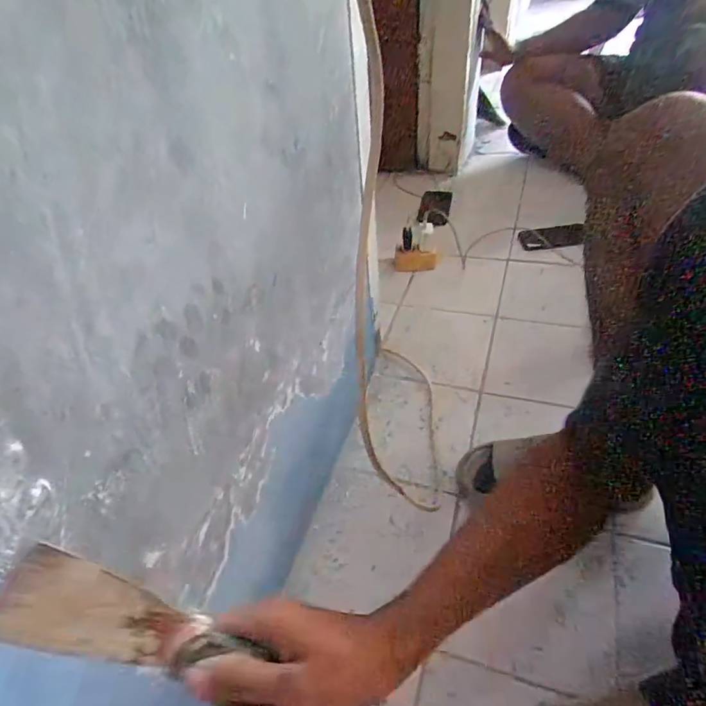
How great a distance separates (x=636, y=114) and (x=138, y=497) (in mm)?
1222

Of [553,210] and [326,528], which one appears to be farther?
[553,210]

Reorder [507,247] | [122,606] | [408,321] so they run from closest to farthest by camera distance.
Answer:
[122,606] → [408,321] → [507,247]

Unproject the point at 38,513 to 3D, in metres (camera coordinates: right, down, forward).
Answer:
(-0.163, 0.083, 0.240)

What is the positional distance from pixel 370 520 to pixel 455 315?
1.542ft

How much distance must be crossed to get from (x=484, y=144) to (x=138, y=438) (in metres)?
1.666

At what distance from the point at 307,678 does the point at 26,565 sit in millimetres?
162

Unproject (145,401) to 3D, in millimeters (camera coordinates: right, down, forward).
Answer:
(-134, 31, 300)

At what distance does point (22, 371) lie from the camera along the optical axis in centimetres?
21.9

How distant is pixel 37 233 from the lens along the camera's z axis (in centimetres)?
21.5

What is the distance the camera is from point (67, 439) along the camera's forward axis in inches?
9.71

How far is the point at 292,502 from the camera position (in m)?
0.691

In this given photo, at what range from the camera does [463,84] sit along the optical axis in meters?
1.430

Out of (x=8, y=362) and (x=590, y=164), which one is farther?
(x=590, y=164)

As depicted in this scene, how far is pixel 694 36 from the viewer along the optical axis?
864mm

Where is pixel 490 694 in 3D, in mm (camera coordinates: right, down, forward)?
(153, 378, 515)

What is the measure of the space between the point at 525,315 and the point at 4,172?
0.908 metres

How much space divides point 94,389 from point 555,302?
2.995 feet

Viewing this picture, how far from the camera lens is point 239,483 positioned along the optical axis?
43.7cm

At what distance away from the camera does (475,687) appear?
0.520m

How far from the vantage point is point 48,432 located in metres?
0.236

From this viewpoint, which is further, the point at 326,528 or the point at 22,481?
the point at 326,528

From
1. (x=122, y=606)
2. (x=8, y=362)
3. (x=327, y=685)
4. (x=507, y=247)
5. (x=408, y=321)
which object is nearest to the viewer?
(x=8, y=362)
